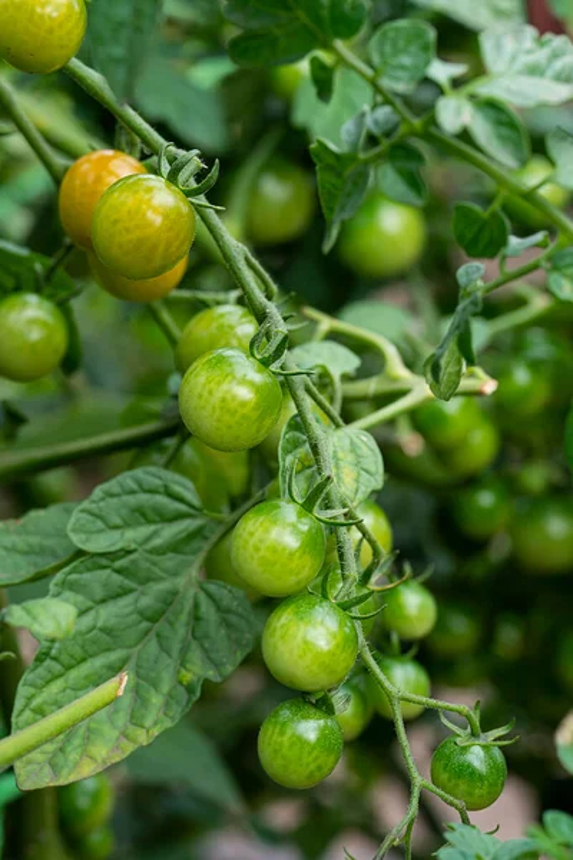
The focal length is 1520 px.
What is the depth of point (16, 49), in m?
0.34
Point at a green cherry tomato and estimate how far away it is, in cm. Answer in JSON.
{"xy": [142, 227], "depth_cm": 32.8}
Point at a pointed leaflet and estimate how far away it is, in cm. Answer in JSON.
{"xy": [136, 642], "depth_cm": 37.7}
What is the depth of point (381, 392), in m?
0.45
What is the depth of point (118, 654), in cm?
37.4
